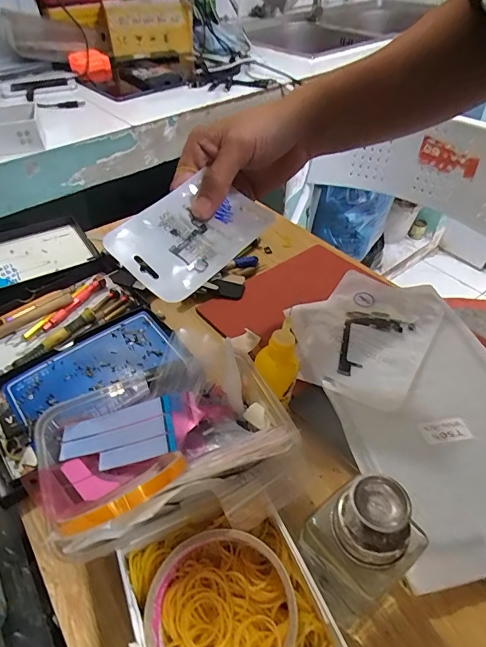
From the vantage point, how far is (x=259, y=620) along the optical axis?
238 mm

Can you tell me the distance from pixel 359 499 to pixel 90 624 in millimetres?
196

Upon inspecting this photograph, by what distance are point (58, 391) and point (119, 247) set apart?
0.488ft

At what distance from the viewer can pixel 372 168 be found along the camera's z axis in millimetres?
710

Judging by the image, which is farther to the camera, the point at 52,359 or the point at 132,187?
the point at 132,187

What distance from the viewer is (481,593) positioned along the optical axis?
0.887ft

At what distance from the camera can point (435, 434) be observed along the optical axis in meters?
0.335

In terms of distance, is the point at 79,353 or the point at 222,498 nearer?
the point at 222,498

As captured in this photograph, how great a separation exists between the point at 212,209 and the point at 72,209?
407 mm

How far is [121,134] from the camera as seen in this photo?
0.621 m

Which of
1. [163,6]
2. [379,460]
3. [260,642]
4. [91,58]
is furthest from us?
[163,6]

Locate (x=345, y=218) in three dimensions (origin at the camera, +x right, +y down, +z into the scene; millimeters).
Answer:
(300, -306, 1211)

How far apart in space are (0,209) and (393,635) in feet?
2.106

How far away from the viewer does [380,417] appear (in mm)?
342

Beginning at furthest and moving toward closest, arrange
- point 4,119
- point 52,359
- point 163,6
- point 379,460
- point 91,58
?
point 163,6 → point 91,58 → point 4,119 → point 52,359 → point 379,460

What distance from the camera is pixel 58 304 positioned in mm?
452

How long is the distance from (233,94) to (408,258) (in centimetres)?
108.1

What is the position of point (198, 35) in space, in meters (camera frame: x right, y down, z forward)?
(-0.095, -0.608, 0.867)

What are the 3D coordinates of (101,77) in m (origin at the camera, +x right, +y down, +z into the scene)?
(-0.280, -0.488, 0.803)

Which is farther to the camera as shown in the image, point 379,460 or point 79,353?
point 79,353

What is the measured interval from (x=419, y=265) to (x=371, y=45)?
0.898 metres

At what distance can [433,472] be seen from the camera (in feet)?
1.014

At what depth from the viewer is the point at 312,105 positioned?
1.084 feet
